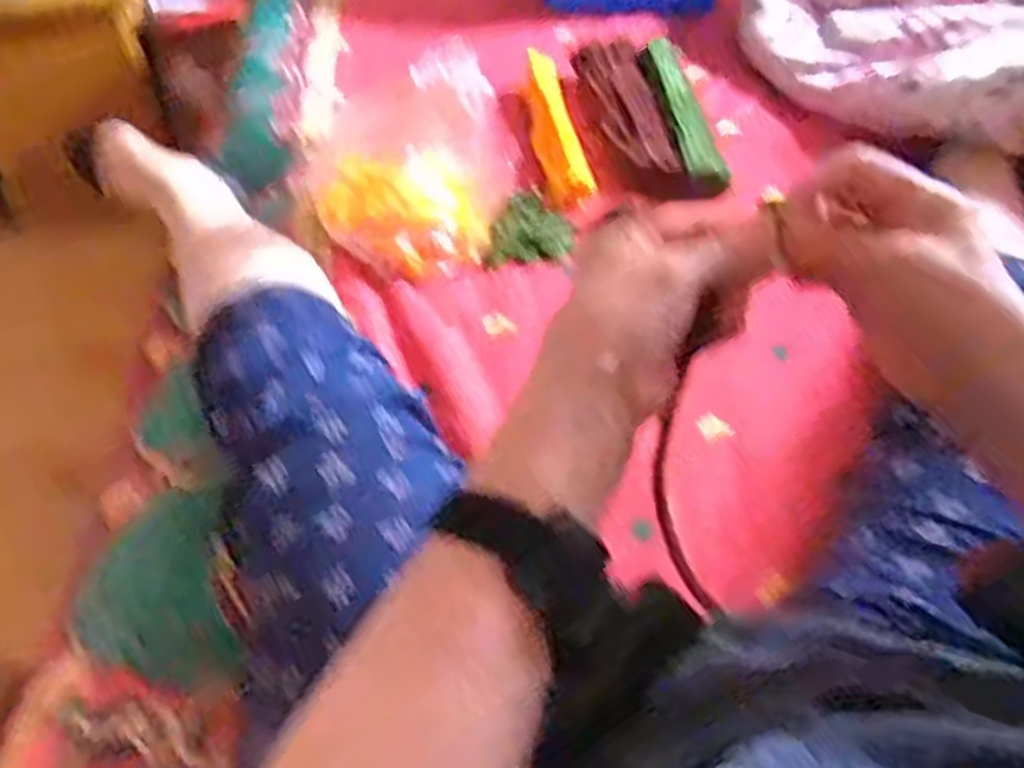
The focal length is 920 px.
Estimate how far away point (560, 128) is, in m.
1.04
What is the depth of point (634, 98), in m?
1.04
